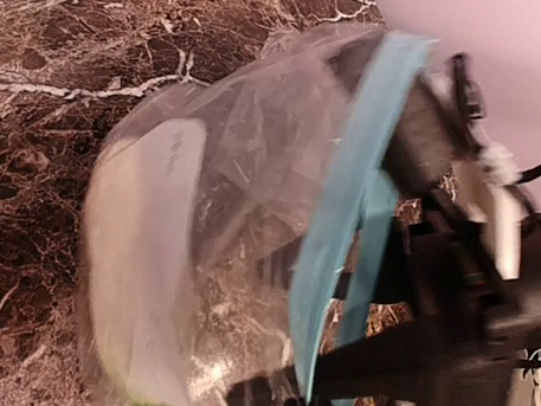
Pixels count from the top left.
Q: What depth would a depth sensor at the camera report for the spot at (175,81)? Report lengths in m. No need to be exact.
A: Looking through the camera, the spot at (175,81) is about 0.29 meters away.
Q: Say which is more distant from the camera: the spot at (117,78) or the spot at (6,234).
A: Looking at the spot at (117,78) and the spot at (6,234), the one further back is the spot at (117,78).
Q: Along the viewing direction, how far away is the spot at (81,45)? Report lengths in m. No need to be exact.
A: The distance from the camera to the spot at (81,45) is 0.24 meters.
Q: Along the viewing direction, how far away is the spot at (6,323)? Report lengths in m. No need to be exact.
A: The distance between the camera and the spot at (6,323) comes out to 0.18 meters.
